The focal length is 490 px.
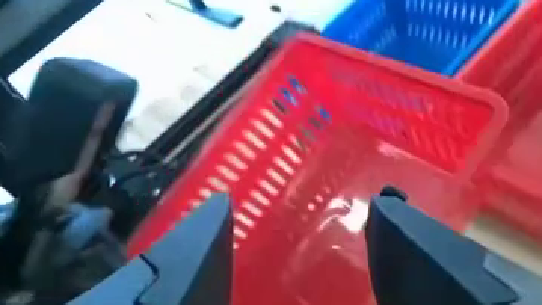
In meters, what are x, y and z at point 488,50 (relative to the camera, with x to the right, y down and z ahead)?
(0.134, -0.063, 0.304)

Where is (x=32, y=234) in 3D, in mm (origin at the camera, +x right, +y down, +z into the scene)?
(-90, 31, 183)

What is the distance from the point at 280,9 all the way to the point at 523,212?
2.388 metres

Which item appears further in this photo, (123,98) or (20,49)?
(20,49)

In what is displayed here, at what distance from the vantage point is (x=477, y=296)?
0.215 ft

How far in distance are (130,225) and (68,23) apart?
446mm

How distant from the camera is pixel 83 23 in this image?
0.866 metres

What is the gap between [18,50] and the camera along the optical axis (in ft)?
2.577

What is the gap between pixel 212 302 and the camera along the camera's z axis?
7.8cm

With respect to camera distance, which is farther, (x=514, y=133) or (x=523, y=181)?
(x=514, y=133)

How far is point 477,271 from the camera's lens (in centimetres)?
7.2

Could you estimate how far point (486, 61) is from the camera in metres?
0.305

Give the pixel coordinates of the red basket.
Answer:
(352, 150)

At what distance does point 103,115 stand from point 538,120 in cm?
27.8

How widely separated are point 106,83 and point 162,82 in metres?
0.614

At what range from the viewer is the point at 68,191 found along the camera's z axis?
7.42 inches

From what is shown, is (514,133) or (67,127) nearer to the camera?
(67,127)

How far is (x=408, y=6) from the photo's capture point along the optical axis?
0.435 m
